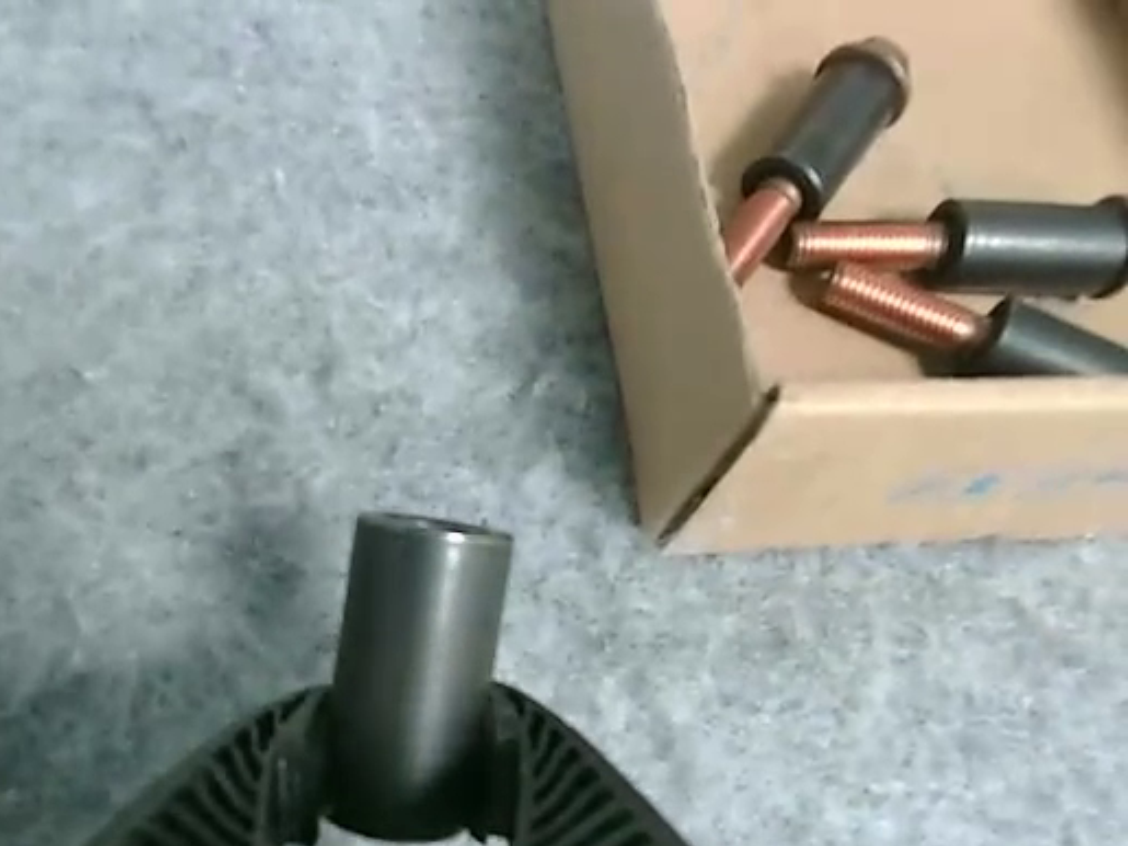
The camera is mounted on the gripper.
Width of the dark grey sleeve please. approximately 1.9cm
What would a ruler say the dark grey sleeve is, lengthwise? approximately 3.8cm
What distance is the dark grey sleeve from the camera at? approximately 11.4cm
